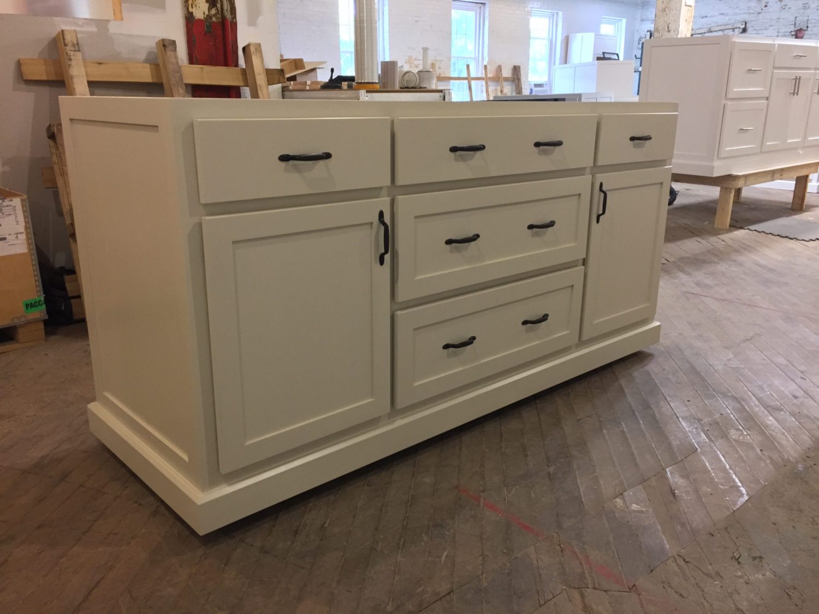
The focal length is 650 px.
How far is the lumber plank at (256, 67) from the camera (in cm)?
294.1
